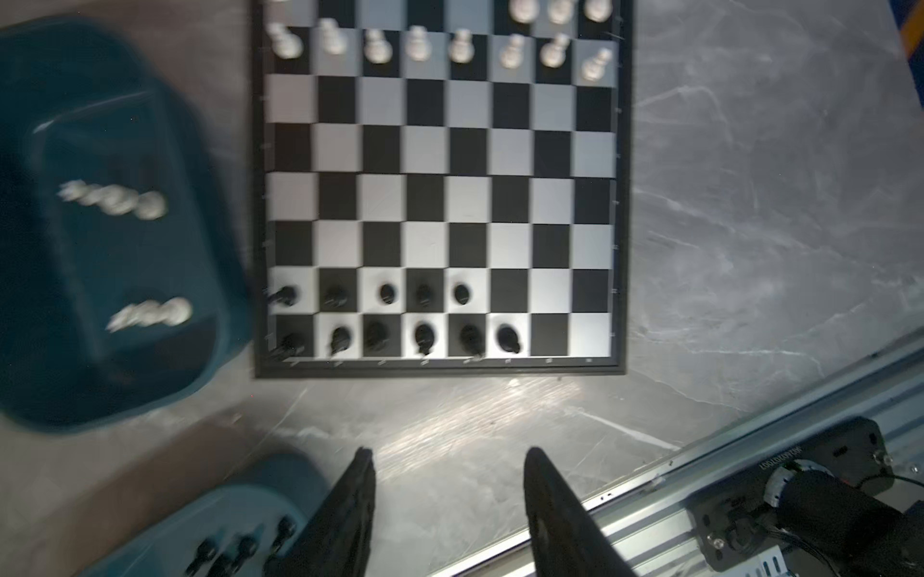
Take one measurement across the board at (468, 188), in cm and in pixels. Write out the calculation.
Actual size ≈ 31.2 cm
Edge pixels: (253, 188), (628, 188)
Apparent size = 628 - 253 = 375 px
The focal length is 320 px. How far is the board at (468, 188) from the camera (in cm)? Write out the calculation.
Distance = focal length * actual size / apparent size = 320 * 31.2 / 375 = 26.6 cm
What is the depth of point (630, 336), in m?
0.304
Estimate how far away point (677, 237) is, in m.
0.304
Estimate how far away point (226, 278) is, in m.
0.235
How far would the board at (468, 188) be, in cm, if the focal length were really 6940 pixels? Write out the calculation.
Distance = focal length * actual size / apparent size = 6940 * 31.2 / 375 = 577.4 cm
